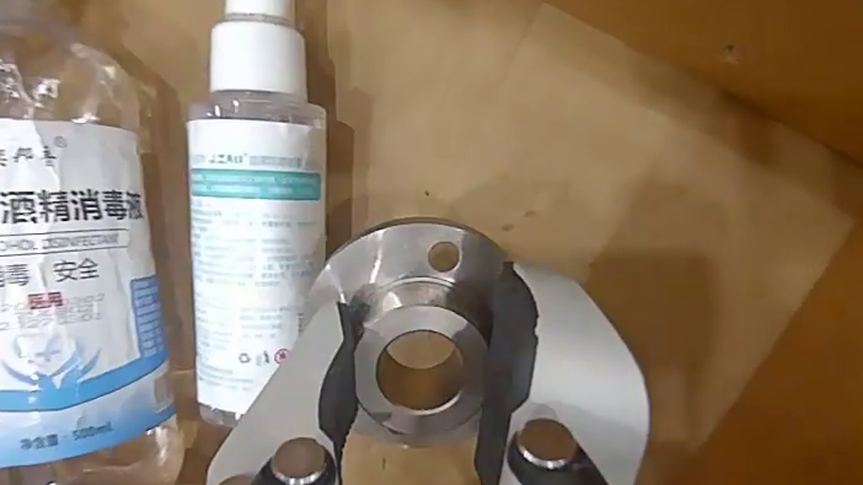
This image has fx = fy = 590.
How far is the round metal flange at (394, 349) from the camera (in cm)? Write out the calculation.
Actual span ≈ 5.4 cm
Edge pixels: (379, 437), (417, 219)
Apparent span = √((417 − 379)² + (437 − 219)²) = 221 px
Depth = focal length × actual span ÷ apparent span = 590 × 5.4 ÷ 221 = 14.4 cm
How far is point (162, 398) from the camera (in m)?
0.182
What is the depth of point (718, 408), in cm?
17.8
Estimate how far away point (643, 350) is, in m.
0.179
